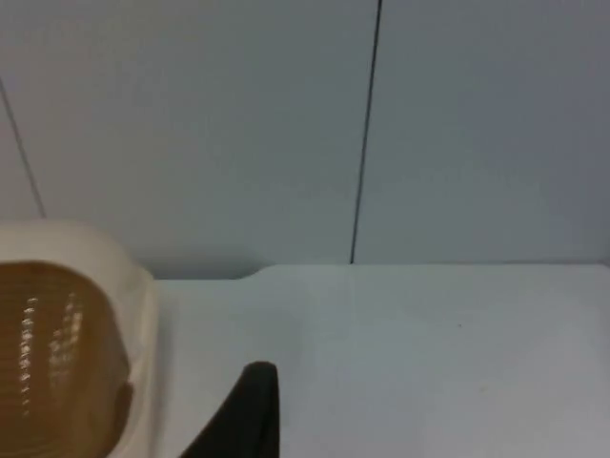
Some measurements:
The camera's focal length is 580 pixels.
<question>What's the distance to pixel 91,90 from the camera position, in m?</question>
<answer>Approx. 0.633 m</answer>
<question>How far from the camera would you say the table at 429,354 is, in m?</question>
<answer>Approx. 0.685 m</answer>
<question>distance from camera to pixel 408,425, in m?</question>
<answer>Approx. 0.614 m</answer>
